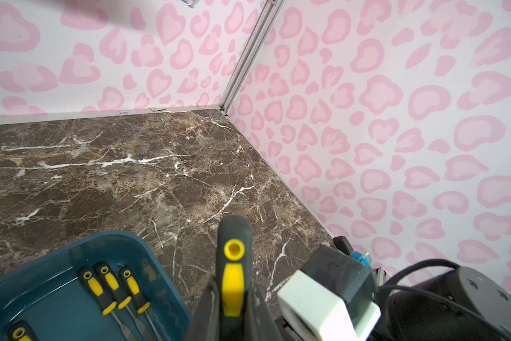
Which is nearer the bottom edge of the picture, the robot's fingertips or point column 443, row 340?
point column 443, row 340

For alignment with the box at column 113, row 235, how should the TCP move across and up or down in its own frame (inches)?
5.9 in to the left, 3.4 in down

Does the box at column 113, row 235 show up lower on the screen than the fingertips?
no

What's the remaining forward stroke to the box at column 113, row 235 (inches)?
5.3 in

